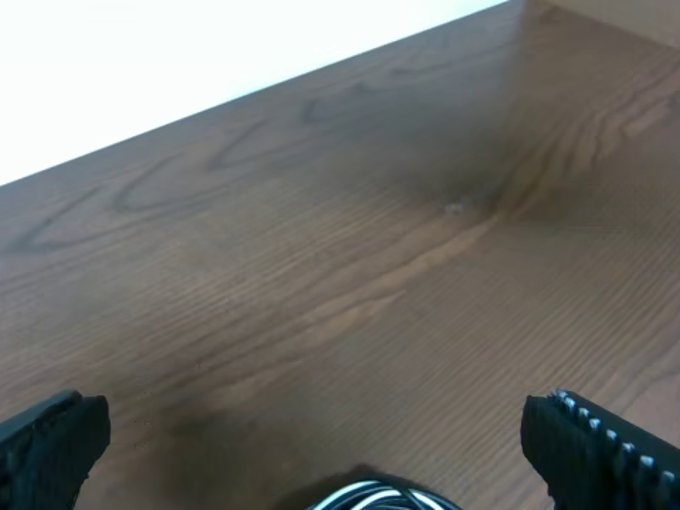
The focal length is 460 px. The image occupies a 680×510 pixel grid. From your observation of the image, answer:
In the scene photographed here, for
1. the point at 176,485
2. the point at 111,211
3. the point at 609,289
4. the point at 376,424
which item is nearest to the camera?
the point at 176,485

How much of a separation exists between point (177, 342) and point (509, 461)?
24.6 centimetres

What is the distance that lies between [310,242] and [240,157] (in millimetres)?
149

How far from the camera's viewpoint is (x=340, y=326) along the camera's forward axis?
361mm

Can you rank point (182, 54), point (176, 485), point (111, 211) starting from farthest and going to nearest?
1. point (182, 54)
2. point (111, 211)
3. point (176, 485)

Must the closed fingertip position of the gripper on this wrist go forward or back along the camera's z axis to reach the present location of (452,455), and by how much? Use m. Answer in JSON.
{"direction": "forward", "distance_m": 0.204}

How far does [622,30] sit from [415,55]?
1.165 ft

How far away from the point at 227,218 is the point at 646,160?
18.01 inches

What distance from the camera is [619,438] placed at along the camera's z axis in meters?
0.072

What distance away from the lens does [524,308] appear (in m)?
0.380

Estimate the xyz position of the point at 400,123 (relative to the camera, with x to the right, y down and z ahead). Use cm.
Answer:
(7.1, -15.5, 55.1)

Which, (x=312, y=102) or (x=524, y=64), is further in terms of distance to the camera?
(x=524, y=64)

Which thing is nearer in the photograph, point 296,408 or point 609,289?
point 296,408

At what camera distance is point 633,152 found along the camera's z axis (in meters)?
0.527

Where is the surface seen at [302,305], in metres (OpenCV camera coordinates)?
(-0.031, 0.041, 0.373)

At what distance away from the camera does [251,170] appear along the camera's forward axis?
0.483 metres

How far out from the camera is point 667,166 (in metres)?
0.513

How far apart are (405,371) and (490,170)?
261 millimetres

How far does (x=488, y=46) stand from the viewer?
696 millimetres

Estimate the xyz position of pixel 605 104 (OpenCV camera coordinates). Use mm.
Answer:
(336, -191, 596)

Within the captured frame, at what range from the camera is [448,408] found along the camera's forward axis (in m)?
0.320

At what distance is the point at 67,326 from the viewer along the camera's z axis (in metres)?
0.349

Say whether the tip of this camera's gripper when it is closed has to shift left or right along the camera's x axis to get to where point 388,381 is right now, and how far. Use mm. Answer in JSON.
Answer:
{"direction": "right", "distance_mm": 40}

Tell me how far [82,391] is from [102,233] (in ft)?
0.523

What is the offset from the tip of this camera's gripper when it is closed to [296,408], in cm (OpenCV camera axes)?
(-2.5, 7.2, 21.9)

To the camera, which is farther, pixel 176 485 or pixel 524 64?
pixel 524 64

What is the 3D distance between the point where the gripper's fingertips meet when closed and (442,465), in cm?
23.4
